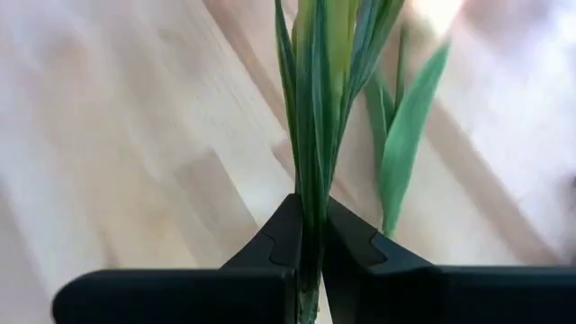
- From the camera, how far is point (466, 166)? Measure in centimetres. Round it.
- 17 cm
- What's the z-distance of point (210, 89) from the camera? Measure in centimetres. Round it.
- 19 cm
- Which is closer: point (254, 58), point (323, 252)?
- Point (323, 252)
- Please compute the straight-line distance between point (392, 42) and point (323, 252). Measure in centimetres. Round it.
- 15 cm
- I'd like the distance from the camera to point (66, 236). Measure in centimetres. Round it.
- 18 cm
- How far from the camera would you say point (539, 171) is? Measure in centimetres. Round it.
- 16 cm
